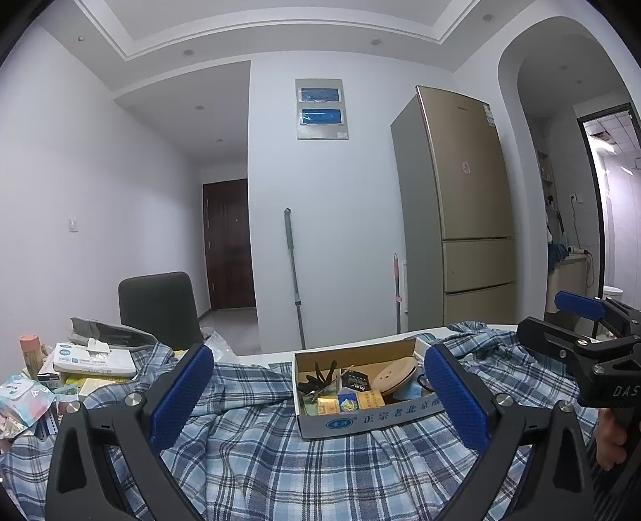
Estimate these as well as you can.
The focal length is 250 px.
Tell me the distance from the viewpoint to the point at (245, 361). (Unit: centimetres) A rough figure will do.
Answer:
49 centimetres
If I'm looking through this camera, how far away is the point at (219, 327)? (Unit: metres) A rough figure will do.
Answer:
3.10 metres
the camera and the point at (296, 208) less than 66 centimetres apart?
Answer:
No
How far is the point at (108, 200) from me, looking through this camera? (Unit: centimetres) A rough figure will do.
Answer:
149 centimetres
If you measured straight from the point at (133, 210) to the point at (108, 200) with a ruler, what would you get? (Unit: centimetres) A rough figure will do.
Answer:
41 centimetres
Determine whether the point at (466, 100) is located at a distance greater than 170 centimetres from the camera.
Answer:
No
